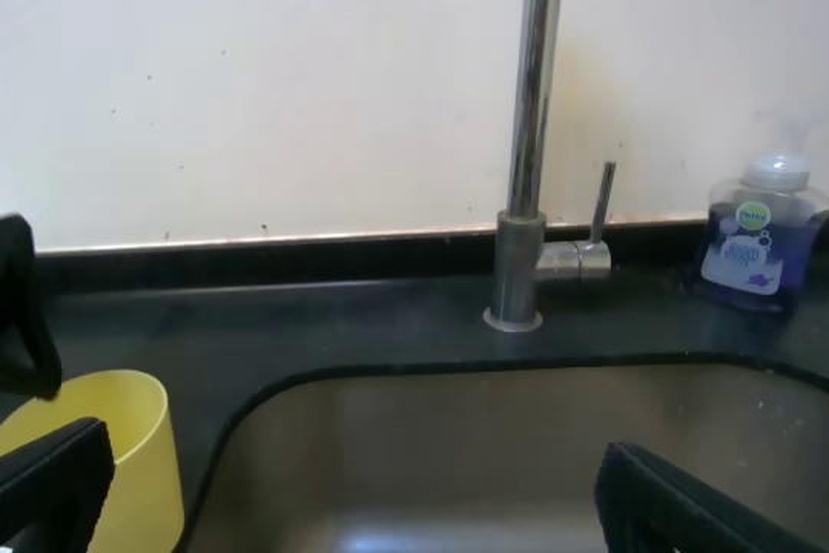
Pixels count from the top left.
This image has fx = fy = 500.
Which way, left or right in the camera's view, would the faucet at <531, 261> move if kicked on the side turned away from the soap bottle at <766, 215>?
right
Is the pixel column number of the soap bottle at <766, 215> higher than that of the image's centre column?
yes
